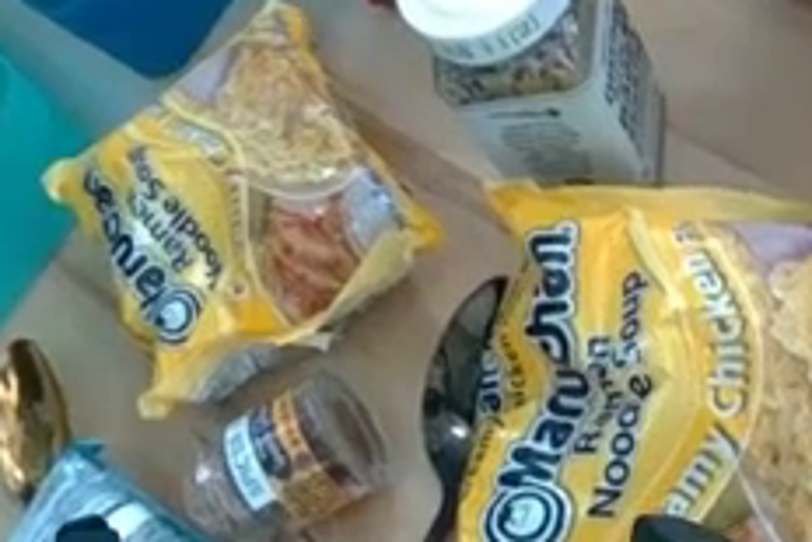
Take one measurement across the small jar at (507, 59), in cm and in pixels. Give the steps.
Physical span ~ 5.3 cm
Endpoints: (439, 93), (622, 5)
Span in the image = sqrt((622 - 439)**2 + (93 - 5)**2) = 203 px
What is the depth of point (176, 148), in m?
0.400
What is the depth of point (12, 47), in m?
0.541
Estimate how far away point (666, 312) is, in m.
0.280
